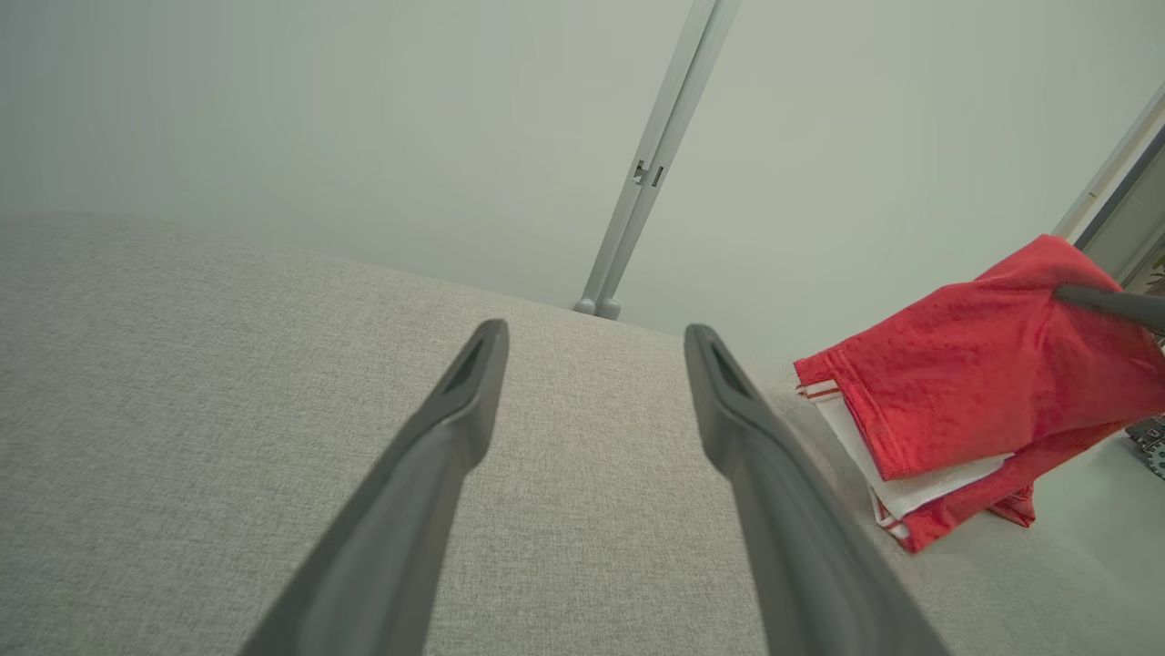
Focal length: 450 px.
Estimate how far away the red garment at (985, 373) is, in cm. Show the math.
Real size ≈ 14.6 cm
Edges: (941, 288), (1037, 475)
Apparent size = sqrt((1037 - 941)^2 + (475 - 288)^2) = 210 px
Depth = focal length * real size / apparent size = 450 * 14.6 / 210 = 31.3 cm
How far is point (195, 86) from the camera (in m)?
0.535
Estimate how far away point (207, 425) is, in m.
0.213
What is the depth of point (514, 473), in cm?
25.2
